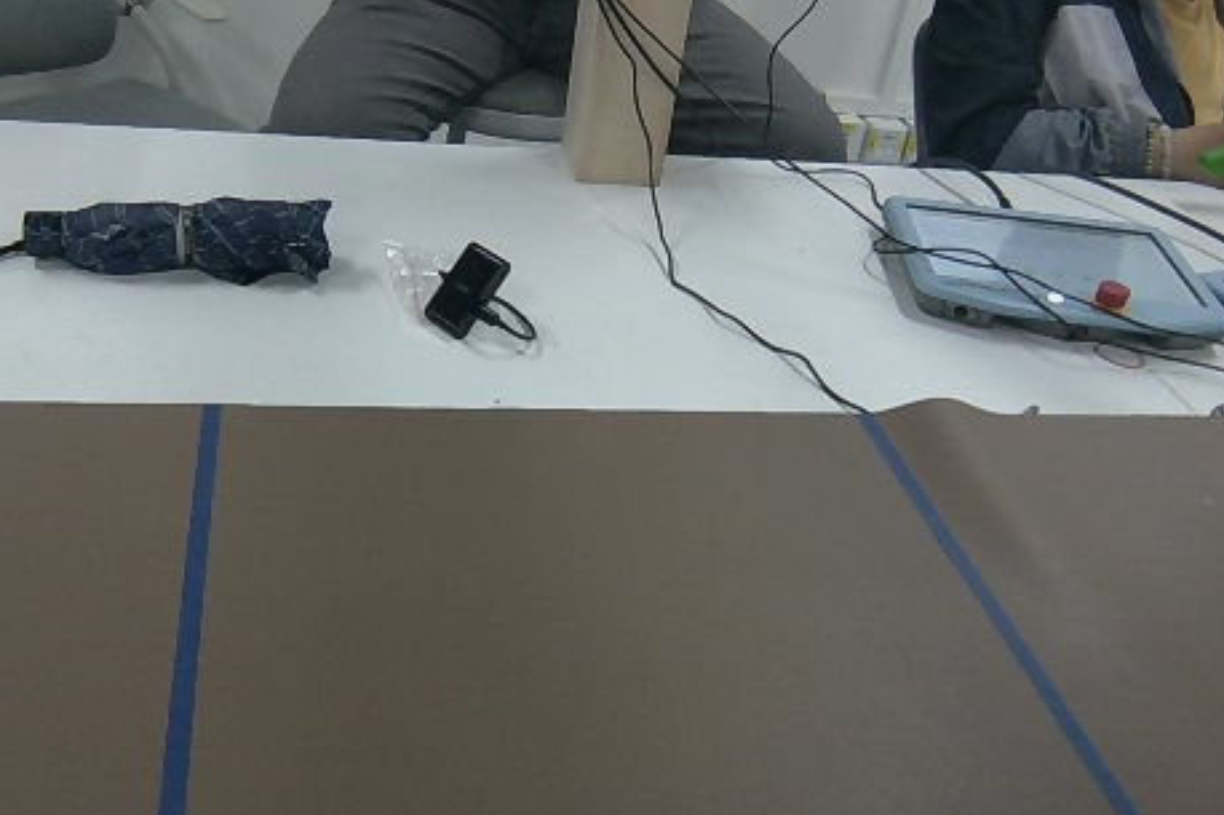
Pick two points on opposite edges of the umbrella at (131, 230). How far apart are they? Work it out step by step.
Real size ~ 5.8 cm
Opposite edges: (130, 273), (132, 203)
Size in the image = sqrt((132 - 130)**2 + (273 - 203)**2) = 70 px
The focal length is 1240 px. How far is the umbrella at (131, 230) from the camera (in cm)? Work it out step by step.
Depth = focal length * real size / size in the image = 1240 * 5.8 / 70 = 102.7 cm
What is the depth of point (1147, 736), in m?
0.585
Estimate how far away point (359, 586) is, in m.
0.601
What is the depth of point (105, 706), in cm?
51.9
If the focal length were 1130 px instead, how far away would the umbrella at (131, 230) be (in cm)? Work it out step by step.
Depth = focal length * real size / size in the image = 1130 * 5.8 / 70 = 93.6 cm
